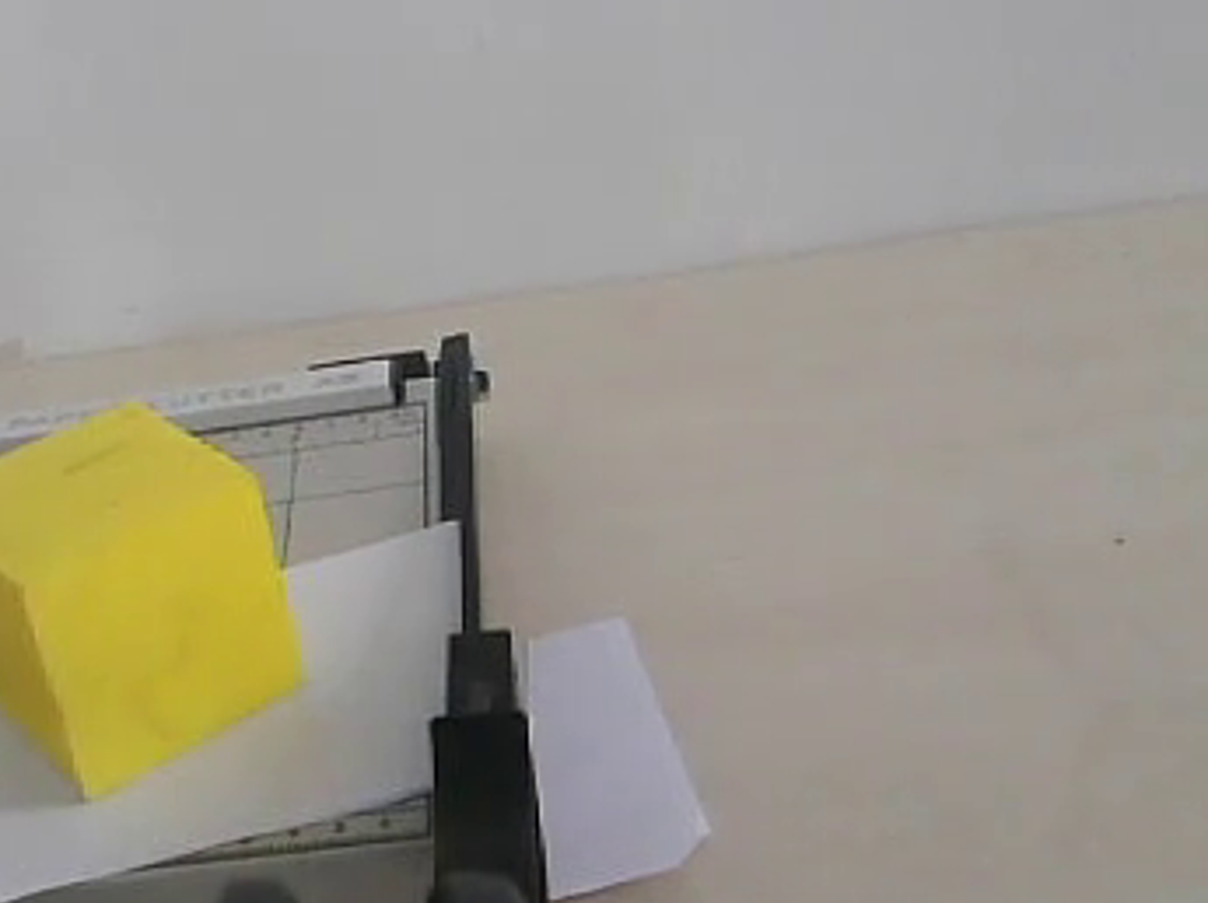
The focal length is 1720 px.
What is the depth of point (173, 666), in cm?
39.3
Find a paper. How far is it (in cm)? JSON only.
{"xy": [334, 750], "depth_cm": 39.4}
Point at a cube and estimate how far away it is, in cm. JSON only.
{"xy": [110, 558], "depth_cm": 37.4}
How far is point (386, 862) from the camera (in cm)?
36.6
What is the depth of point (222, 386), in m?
0.555
